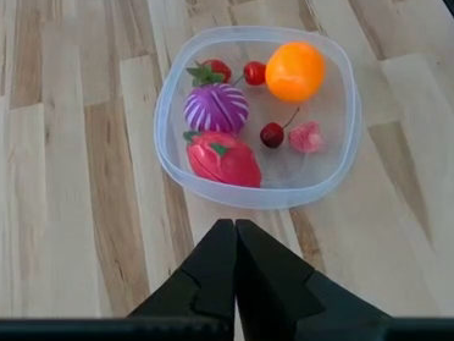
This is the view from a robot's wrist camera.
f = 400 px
**i need the depth for the orange
Answer in inches. No need to be exact.**
14 in

**To grasp the orange, what opening width is needed? Answer in inches. No need to be exact.**
2 in

